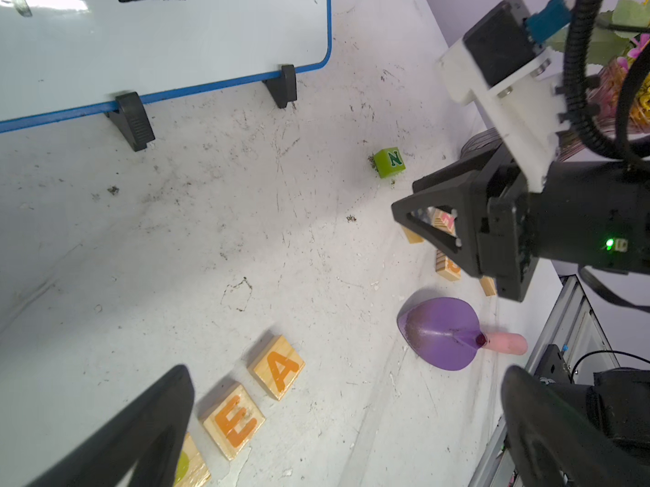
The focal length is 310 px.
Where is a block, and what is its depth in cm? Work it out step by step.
Pixel: (277, 366)
Opposite edges: (263, 351), (293, 381)
Apparent size = √((293 - 263)² + (381 - 351)²) = 42 px
Actual size ≈ 3.2 cm
Distance from the camera = focal length × actual size / apparent size = 310 × 3.2 / 42 = 23.6 cm
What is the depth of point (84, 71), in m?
0.190
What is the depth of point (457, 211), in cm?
19.7
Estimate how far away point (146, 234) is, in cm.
21.5
